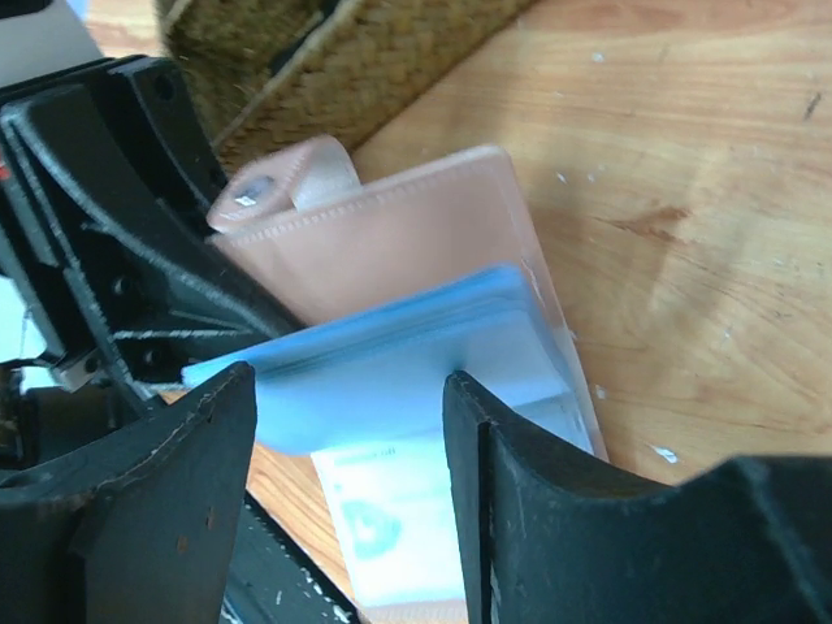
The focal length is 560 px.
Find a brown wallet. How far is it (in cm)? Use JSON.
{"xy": [346, 243], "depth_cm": 16.0}
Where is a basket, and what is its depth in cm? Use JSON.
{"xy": [304, 68], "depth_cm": 20.4}
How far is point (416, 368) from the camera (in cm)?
14.1
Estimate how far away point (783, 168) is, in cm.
14.8
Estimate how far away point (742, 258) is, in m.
0.155
